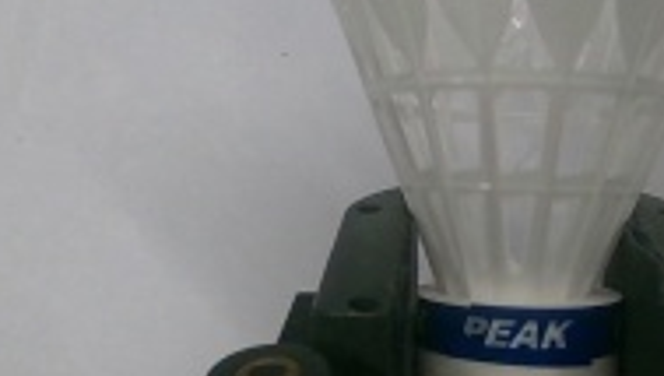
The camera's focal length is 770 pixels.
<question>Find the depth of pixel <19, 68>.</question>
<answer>It's about 20.0 cm away.</answer>
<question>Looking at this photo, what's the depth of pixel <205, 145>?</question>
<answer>18.1 cm, roughly.</answer>
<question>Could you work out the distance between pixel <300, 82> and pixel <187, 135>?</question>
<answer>~2.8 cm</answer>
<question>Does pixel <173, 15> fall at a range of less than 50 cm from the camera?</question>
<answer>yes</answer>
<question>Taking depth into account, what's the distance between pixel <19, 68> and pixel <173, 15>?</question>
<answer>Around 3.9 cm.</answer>
